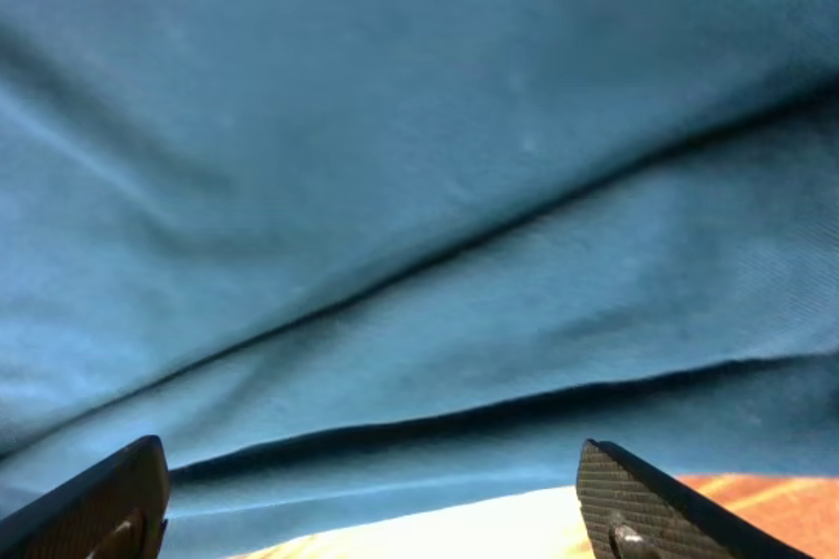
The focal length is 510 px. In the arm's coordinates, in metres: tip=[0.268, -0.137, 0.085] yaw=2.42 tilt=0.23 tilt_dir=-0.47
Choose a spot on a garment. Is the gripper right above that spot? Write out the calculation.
Garment: at (379, 246)
Where the gripper would land: (446, 253)
Offset right in the image ≈ -0.025 m
Offset up in the image ≈ -0.001 m
Image right, in the arm's axes = (cos(yaw), sin(yaw)) = (cos(2.42), sin(2.42)) = (-0.751, 0.661)
Image up, in the arm's axes = (-sin(yaw), cos(yaw)) = (-0.661, -0.751)
Move = offset right · image right + offset up · image up = -0.025 · (-0.751, 0.661) + (-0.001) · (-0.661, -0.751) = (0.019, -0.016) m
Goal = tip + move = (0.268, -0.137) + (0.019, -0.016) = (0.287, -0.153) m
Length of the move = √(0.019² + (-0.016)²) = 0.025 m
Lined up (within 0.02 m)? 0.025 ≥ 0.02, so no
